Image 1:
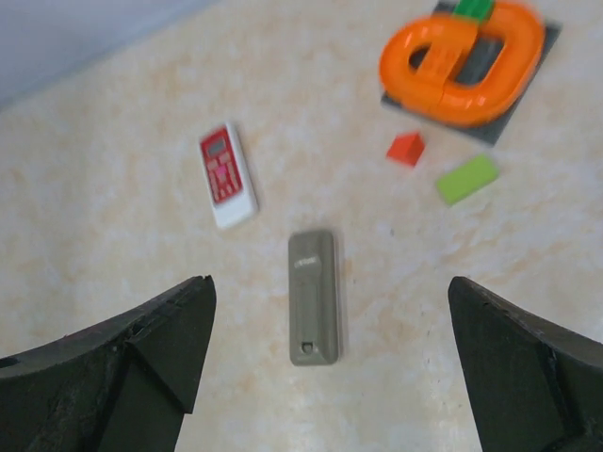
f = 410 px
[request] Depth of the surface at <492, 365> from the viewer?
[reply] 10.1 centimeters
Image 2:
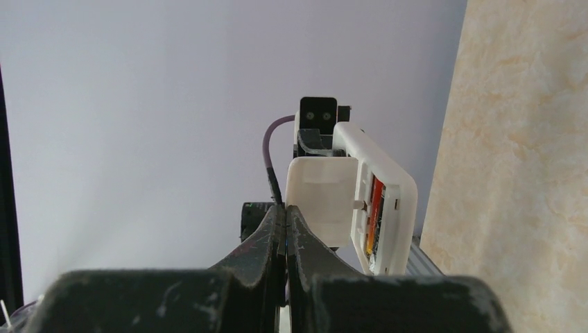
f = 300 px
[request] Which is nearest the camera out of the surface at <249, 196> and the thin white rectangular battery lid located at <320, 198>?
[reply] the thin white rectangular battery lid located at <320, 198>
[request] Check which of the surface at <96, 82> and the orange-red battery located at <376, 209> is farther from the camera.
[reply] the surface at <96, 82>
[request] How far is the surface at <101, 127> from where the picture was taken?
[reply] 64.5 centimeters
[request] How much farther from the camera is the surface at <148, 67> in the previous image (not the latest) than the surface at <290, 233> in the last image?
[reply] 53.7 centimeters
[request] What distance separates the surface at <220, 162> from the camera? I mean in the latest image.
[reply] 66.9 centimeters
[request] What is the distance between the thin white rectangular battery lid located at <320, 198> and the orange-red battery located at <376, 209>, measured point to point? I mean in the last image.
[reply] 2.7 centimeters
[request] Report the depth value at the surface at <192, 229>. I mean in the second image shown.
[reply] 70.5 centimeters
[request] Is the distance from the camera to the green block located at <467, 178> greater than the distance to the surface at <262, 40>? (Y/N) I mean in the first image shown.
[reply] N
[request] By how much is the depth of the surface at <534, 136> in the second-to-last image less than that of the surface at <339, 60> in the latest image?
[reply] 27.6 centimeters
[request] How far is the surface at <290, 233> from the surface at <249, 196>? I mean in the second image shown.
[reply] 59.5 centimeters
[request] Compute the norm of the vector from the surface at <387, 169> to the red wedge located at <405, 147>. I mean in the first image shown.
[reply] 3.4 centimeters
